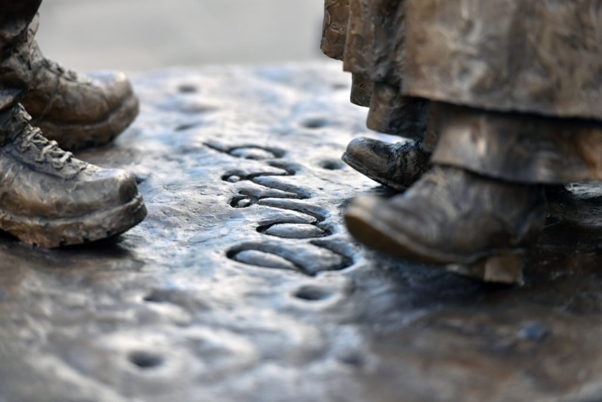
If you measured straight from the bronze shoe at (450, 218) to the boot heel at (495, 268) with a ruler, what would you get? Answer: 6.4 cm.
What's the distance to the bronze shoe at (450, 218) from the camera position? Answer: 106.5 cm.
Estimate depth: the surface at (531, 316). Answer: 106.2 cm.
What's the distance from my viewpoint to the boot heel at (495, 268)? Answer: 109.2 cm.
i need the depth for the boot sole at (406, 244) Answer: 104.6 cm.
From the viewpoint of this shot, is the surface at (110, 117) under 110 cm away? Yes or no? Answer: No.
